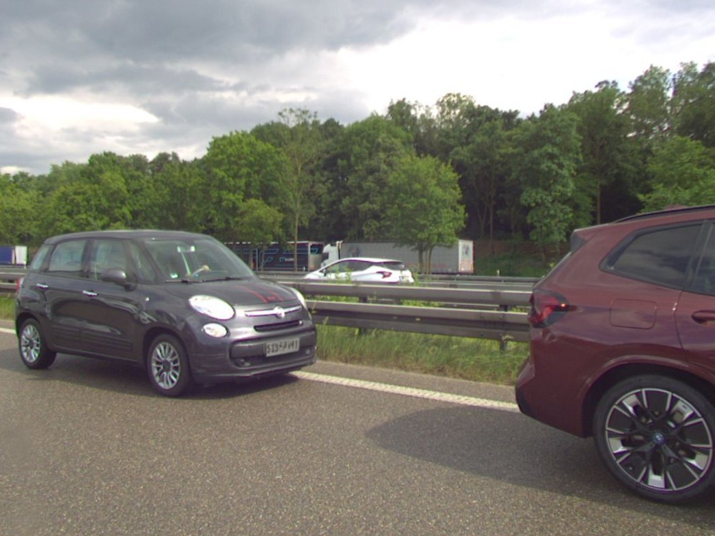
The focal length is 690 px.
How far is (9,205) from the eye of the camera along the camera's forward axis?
7458 cm

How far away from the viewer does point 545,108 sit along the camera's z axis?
7940cm

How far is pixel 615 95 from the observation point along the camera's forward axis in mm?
70227

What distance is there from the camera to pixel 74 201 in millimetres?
64012

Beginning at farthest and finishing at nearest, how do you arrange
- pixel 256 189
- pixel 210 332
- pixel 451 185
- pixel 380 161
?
1. pixel 380 161
2. pixel 256 189
3. pixel 451 185
4. pixel 210 332

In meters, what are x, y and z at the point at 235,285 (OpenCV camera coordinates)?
(-1.20, 0.17, 6.66)

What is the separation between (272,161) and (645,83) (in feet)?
120

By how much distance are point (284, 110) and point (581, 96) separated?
112 ft

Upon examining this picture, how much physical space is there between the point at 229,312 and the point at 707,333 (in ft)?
13.6

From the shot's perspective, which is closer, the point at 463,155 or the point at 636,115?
the point at 636,115

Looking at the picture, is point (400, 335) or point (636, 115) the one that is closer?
point (400, 335)

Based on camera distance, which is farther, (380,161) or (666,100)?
(380,161)

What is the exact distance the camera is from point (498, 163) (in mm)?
74124

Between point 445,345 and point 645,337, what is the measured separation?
4.32 metres

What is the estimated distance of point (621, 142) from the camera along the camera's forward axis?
7525 cm

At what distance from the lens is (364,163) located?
243ft

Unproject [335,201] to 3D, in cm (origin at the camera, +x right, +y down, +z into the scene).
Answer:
(-266, -738, 7736)

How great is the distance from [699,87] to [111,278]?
6661 cm

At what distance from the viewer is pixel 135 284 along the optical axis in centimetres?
696

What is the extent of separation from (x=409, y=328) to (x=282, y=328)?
6.53 feet

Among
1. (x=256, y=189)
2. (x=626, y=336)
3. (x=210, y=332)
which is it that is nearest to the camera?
(x=626, y=336)

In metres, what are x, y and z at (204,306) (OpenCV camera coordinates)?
(-1.45, 0.36, 6.37)

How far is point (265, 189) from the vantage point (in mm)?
56704
